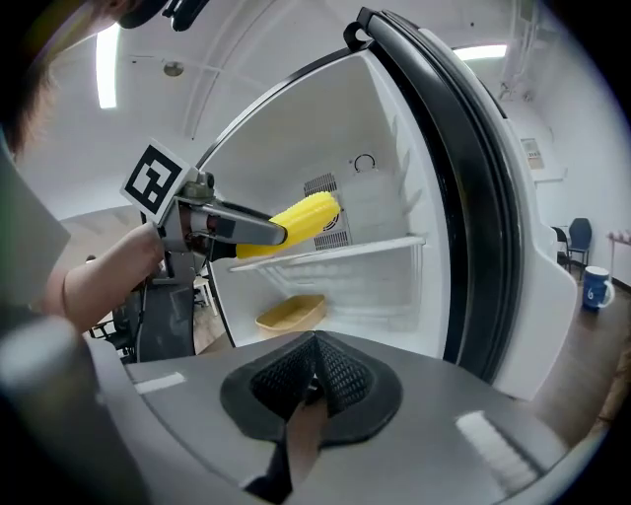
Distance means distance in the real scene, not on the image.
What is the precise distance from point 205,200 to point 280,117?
0.188m

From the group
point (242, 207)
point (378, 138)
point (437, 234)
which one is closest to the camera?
point (437, 234)

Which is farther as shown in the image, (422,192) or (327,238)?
(327,238)

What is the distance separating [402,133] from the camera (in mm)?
113

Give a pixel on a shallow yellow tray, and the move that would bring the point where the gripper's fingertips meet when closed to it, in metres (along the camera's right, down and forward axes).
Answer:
[291,313], offset (-0.057, 0.111, 0.279)

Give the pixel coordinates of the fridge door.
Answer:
(483, 198)

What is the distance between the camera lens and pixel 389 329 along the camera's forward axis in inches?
9.76

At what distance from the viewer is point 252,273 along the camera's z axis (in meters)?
0.367

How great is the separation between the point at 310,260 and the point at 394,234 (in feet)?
0.669

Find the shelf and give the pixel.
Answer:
[340, 252]

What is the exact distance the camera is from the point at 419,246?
0.520ft

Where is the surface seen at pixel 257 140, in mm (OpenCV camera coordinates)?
(-110, -215, 237)

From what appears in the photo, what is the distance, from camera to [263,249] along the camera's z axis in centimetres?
18.2

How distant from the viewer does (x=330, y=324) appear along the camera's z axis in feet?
1.043

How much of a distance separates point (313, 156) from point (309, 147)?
0.120 feet

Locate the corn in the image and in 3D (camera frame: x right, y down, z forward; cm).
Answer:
(298, 222), at (-2.1, -3.7, 18.1)

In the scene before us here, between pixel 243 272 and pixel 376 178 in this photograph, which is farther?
pixel 243 272

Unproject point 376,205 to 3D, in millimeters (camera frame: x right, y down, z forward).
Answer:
(134, -103, 306)

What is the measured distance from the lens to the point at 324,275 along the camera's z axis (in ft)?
1.304

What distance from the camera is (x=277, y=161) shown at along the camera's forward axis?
31.7cm

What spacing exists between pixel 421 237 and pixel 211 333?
11.446ft
